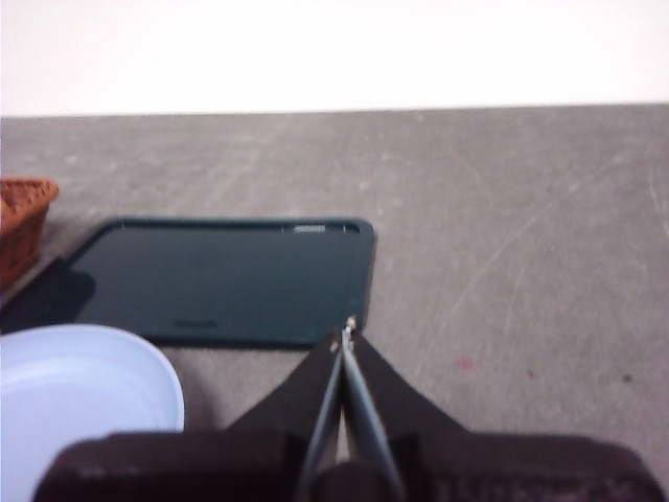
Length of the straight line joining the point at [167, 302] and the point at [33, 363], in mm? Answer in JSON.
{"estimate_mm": 89}
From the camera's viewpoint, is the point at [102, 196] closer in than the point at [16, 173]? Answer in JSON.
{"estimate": true}
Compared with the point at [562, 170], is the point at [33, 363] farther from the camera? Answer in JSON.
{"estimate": false}
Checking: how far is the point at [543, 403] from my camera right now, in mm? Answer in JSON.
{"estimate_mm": 260}
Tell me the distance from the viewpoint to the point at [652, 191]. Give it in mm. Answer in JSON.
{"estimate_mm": 453}
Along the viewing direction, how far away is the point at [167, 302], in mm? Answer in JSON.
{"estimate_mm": 348}
